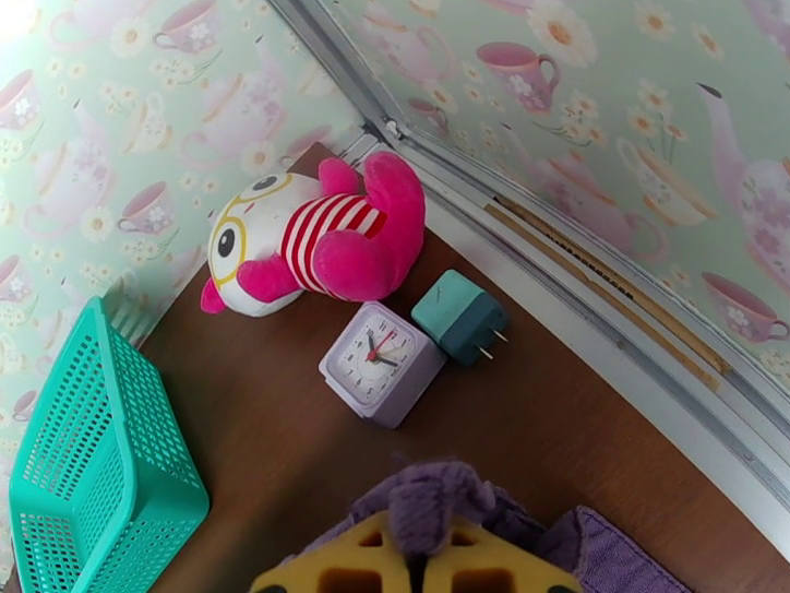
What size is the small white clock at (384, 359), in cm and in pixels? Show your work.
Real size ≈ 6.1 cm
Edges: (350, 406), (411, 324)
Apparent size = √((411 − 350)² + (406 − 324)²) = 102 px
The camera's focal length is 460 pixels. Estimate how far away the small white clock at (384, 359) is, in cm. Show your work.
Depth = focal length × real size / apparent size = 460 × 6.1 / 102 = 27.5 cm
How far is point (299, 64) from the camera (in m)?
0.406
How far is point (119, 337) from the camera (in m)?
0.363
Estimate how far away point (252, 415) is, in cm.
34.1
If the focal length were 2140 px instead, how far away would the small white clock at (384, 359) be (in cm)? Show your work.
Depth = focal length × real size / apparent size = 2140 × 6.1 / 102 = 128.0 cm
